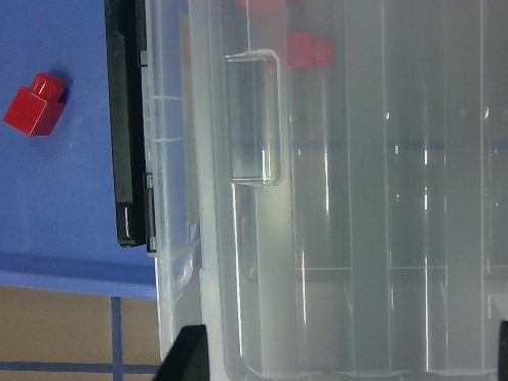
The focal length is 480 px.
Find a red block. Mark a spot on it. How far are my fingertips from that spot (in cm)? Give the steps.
Where the fingertips would meet: pixel (350, 332), depth ≈ 16.0 cm
Red block: pixel (36, 108), depth ≈ 44.7 cm
Ahead = object depth − fingertip depth = 44.7 − 16.0 = 28.7 cm
Right of the fingertips ≈ -27.3 cm
Down from the fingertips ≈ -10.8 cm
Total distance = √(ahead² + right² + down²) = √(28.7² + (-27.3)² + (-10.8)²) = 41.1 cm
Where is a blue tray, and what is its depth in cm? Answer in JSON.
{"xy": [47, 188], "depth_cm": 48.3}
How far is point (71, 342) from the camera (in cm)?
49.9
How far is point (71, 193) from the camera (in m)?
0.48
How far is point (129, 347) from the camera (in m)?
0.50
